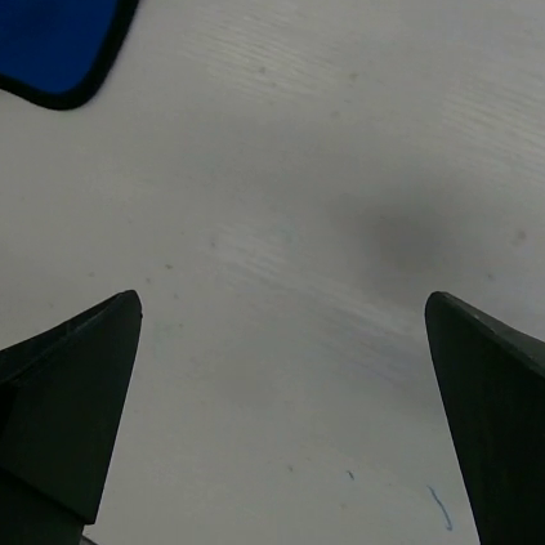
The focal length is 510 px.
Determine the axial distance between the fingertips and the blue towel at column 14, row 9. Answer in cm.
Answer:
The approach-axis offset between the TCP and the blue towel at column 14, row 9 is 16.9 cm.
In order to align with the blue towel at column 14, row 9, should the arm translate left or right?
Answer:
In the photo, the blue towel at column 14, row 9 is found to the left of the gripper.
